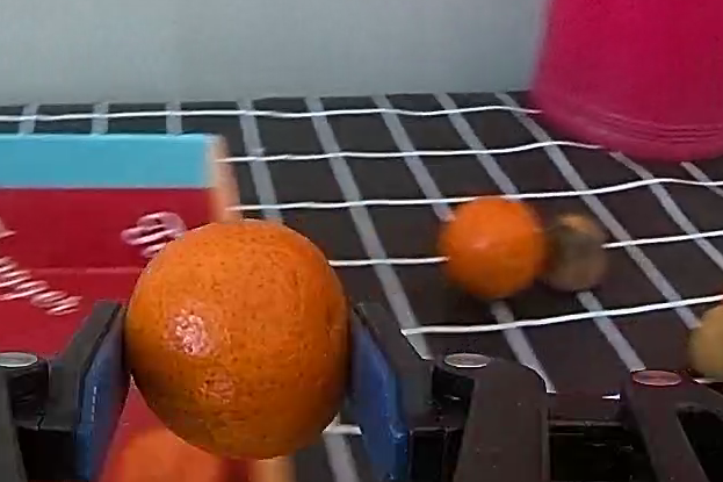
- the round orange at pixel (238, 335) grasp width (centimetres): 3.4
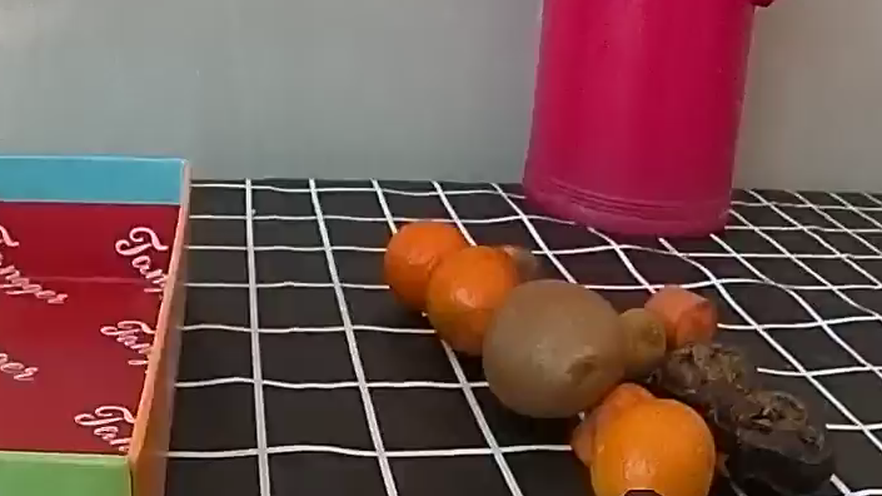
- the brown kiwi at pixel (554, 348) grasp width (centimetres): 4.8
